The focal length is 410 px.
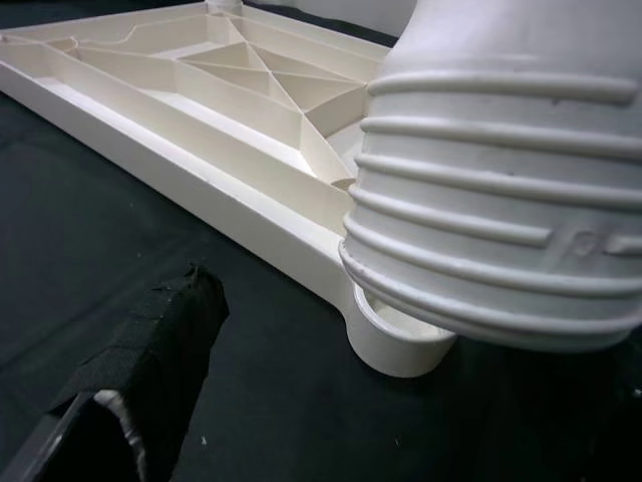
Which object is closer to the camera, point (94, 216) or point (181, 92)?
point (94, 216)

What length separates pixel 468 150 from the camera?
6.4cm

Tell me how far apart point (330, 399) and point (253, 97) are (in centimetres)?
22.7

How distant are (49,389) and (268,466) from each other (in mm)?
92

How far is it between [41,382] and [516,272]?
0.180m

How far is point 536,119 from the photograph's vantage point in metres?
0.061

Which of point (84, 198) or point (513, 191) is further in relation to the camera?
point (84, 198)

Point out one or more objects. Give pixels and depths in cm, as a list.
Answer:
- empty socket (397, 343): 16.3 cm

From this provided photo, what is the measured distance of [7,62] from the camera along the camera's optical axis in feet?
1.068

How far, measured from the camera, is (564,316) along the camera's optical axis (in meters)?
0.062

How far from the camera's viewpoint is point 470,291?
0.065m

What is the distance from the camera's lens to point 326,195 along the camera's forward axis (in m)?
0.223

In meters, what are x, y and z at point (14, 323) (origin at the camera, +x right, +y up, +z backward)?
(-0.137, -0.037, -0.179)

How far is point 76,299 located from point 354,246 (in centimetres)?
16.7

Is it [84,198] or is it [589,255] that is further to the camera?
[84,198]

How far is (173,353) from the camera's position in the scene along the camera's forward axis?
72mm

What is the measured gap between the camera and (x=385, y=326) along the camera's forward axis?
164 mm

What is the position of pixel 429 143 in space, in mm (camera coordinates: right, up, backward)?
(17, 16, -68)
